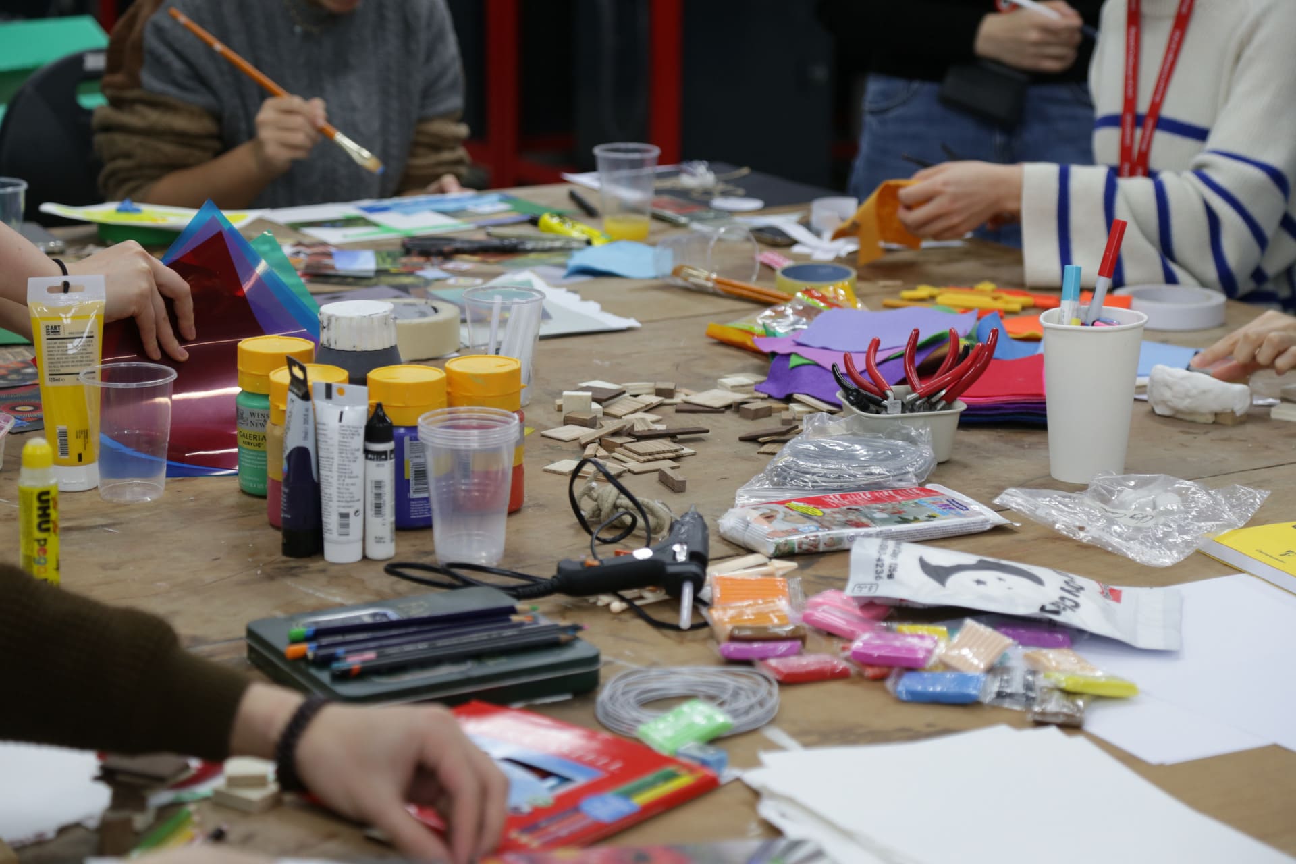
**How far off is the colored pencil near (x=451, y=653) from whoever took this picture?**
120.0 centimetres

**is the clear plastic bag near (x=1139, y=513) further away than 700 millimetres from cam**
yes

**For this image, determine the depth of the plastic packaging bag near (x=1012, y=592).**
130.7 centimetres

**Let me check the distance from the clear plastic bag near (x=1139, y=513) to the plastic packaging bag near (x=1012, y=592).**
20.9 centimetres

